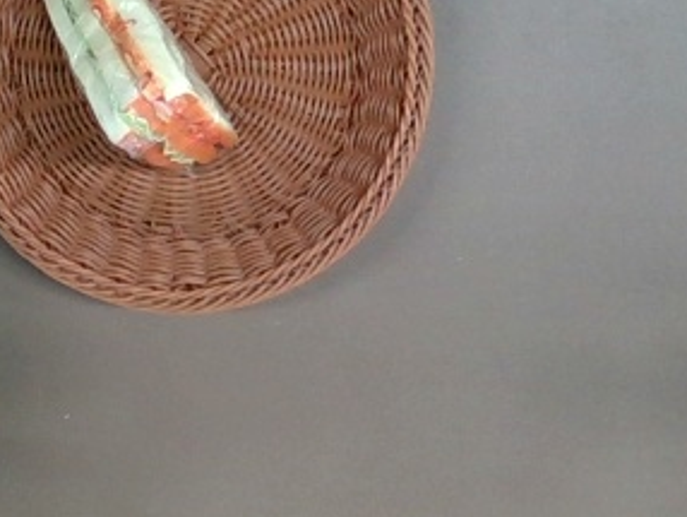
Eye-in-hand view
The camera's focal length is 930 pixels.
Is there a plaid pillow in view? no
In this picture, how far from the camera is the spot at pixel x=493, y=123, in inches? Tell me briefly. The spot at pixel x=493, y=123 is at a depth of 24.4in.
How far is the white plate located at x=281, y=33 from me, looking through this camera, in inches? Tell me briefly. I can't see the white plate here.
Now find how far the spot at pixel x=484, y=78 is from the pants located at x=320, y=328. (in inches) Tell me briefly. I can't spot any pants.
Tell me the distance between the spot at pixel x=174, y=256 and the spot at pixel x=145, y=208. (in inches) Use a full sentence. Between the spot at pixel x=174, y=256 and the spot at pixel x=145, y=208, the distance is 1.5in.
